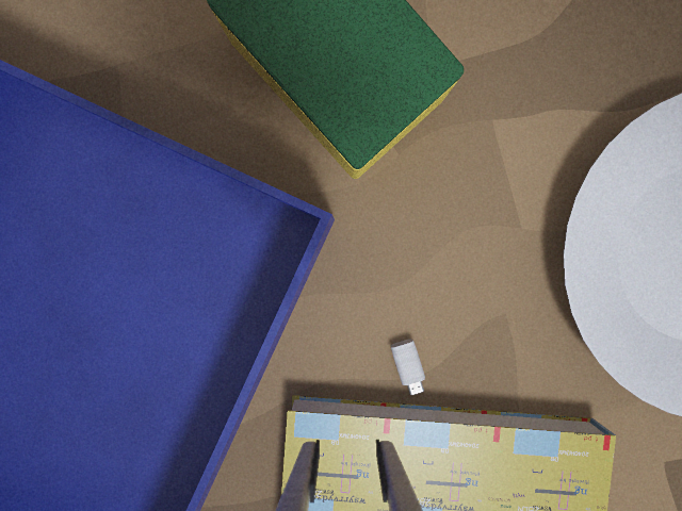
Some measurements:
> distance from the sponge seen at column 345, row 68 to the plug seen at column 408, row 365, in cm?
15.3
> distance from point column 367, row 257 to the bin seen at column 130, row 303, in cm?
13.3
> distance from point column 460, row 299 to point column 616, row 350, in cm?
8.2
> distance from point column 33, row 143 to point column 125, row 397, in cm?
14.8
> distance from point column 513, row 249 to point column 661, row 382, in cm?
10.2
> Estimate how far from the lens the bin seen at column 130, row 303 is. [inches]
8.6
